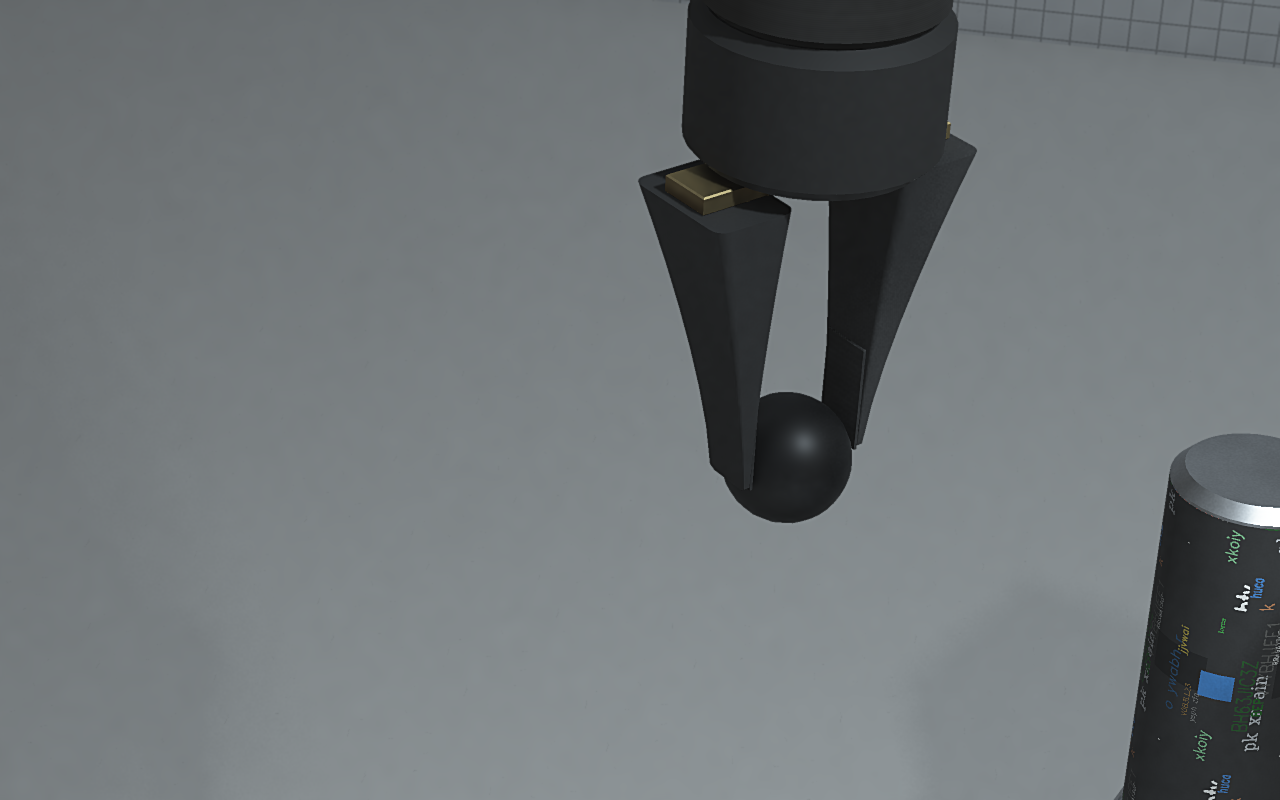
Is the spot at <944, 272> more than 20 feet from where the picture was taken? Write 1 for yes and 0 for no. 0
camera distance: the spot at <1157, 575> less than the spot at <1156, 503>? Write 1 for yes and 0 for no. 1
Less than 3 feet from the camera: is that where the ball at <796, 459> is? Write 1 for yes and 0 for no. 1
